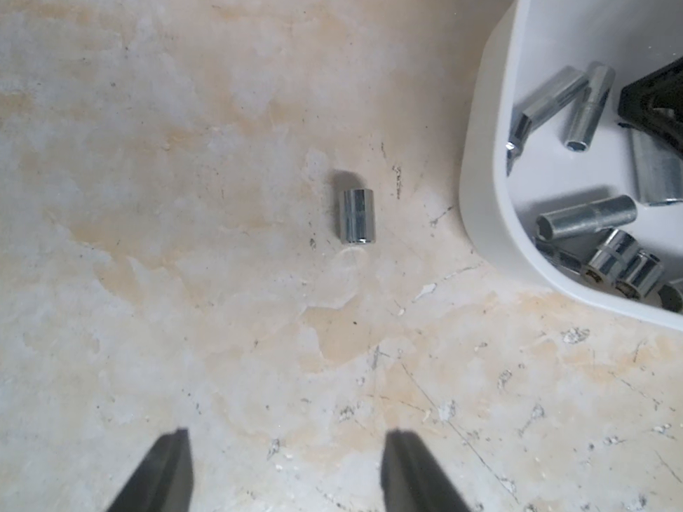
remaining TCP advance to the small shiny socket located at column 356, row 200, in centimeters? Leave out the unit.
14.3
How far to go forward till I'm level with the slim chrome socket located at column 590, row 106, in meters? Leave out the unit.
0.183
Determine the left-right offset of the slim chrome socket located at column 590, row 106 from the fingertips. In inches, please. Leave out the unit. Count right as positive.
+6.2
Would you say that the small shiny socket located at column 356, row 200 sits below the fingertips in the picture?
no
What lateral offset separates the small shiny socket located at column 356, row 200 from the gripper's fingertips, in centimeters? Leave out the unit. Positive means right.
+2.9
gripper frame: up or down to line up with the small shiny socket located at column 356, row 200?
down
